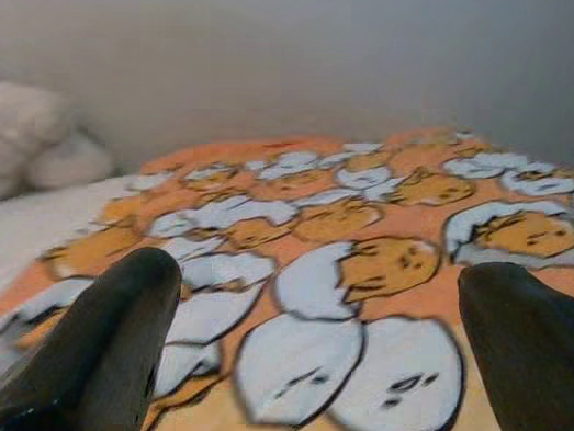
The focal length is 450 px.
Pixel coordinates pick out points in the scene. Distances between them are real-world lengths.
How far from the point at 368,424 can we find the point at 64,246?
570 millimetres

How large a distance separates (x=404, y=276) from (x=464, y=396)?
0.176 metres

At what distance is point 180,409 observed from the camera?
0.315 m

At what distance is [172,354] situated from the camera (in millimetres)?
377

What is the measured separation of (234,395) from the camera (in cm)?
32.2

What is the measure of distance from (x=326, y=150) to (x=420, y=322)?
28.02 inches

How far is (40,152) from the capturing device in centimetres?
107.1

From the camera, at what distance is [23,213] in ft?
3.024

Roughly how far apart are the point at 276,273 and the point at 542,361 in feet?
1.414

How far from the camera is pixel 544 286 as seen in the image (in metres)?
0.082

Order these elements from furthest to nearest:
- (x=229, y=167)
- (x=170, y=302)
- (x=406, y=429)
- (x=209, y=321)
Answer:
1. (x=229, y=167)
2. (x=209, y=321)
3. (x=406, y=429)
4. (x=170, y=302)

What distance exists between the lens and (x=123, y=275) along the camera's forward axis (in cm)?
8.4

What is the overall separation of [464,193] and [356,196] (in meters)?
0.163

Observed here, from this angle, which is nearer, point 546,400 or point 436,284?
point 546,400

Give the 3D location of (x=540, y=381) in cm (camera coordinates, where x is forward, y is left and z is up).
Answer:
(7.1, -4.1, -2.7)

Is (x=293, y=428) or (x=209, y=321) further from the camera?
(x=209, y=321)

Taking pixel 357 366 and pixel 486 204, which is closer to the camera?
pixel 357 366

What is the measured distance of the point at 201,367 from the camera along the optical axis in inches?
14.05

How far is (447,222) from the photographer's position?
56.5 centimetres

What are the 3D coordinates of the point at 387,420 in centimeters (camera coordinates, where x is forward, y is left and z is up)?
(27.6, -6.4, -13.0)

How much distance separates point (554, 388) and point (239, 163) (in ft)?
3.167

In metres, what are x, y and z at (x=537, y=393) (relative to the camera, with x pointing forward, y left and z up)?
(0.072, -0.041, -0.029)

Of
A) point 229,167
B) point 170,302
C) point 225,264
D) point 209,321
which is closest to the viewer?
point 170,302
